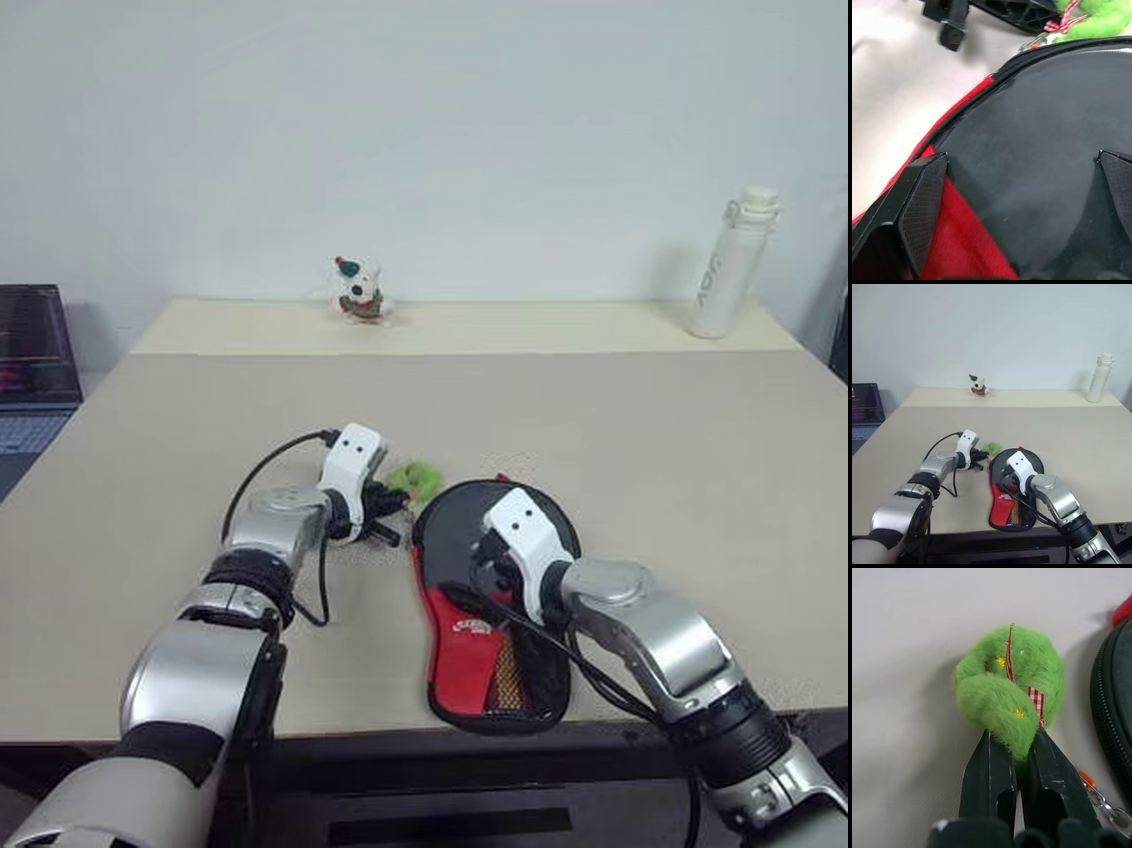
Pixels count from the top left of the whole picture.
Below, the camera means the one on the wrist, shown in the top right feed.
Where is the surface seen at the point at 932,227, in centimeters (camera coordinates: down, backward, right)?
(3.0, -7.9, -2.0)

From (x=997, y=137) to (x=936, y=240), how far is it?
51 millimetres

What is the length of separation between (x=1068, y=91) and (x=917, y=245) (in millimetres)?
101

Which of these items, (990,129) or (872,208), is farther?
(990,129)

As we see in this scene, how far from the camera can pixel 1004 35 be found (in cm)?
18.5

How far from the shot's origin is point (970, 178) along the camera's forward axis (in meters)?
0.10

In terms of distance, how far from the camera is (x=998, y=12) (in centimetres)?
16.1

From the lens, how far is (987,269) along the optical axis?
7.9cm

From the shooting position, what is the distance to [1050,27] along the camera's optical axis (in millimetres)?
161

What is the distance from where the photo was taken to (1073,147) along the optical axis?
10.8 centimetres

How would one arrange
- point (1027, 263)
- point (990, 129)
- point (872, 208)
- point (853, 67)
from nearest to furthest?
point (872, 208) → point (1027, 263) → point (990, 129) → point (853, 67)

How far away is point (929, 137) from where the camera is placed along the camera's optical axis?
11.0cm

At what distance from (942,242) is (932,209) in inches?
0.62

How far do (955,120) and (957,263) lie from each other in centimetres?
6.3

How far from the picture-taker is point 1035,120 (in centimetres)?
11.4

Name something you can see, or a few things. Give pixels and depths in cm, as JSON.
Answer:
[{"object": "table tennis paddle", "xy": [1066, 140], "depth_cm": 11.0}]

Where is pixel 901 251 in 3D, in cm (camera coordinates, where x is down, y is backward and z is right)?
(3.1, -6.3, -2.5)

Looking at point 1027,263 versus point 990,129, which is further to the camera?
point 990,129
